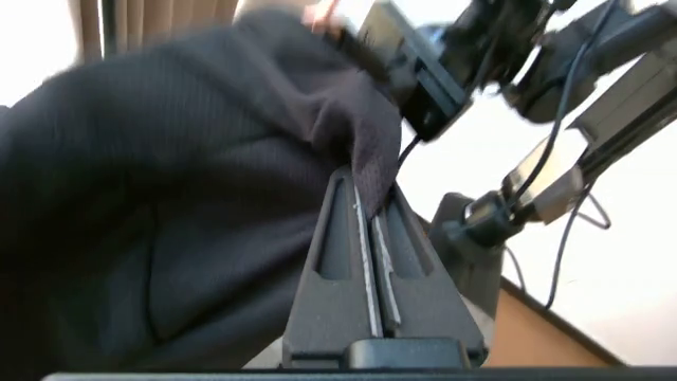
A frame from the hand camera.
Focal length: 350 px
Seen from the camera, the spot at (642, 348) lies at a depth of 1.67 m.
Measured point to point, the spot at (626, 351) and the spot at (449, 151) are 1.42 m apart.
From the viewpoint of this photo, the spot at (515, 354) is 1.67 m away.
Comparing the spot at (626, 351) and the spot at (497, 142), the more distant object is the spot at (626, 351).
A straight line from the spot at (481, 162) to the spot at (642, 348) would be 1.27 m long.
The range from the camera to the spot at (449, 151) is 1.55 m.
